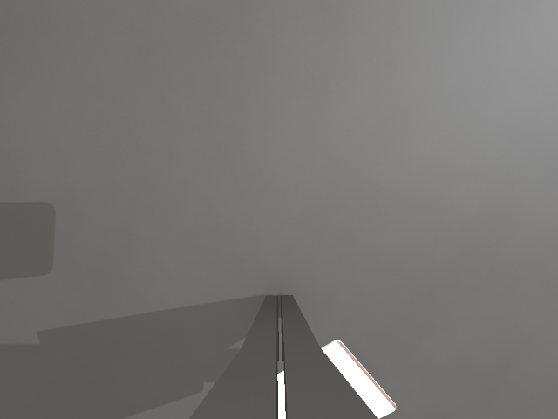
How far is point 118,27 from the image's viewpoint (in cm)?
10.0

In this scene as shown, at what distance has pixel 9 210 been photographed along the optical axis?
0.401 feet

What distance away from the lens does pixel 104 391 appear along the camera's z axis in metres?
0.150

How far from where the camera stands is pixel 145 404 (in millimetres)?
151

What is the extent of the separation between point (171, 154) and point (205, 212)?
28 millimetres

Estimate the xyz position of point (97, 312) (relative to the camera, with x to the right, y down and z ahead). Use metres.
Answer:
(-0.090, 0.051, 0.136)

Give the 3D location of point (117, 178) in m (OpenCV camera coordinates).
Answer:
(-0.068, -0.013, 0.116)

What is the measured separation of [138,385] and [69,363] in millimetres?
38

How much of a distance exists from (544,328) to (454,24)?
0.451 ft

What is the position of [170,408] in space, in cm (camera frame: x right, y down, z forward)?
(-6.0, 10.9, 15.1)

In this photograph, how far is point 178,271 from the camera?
5.00 inches

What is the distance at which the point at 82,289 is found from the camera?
13.2 cm

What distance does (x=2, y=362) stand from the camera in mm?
147

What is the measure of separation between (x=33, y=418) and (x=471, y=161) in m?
0.262

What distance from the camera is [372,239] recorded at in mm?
118

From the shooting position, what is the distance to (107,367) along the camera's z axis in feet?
0.476
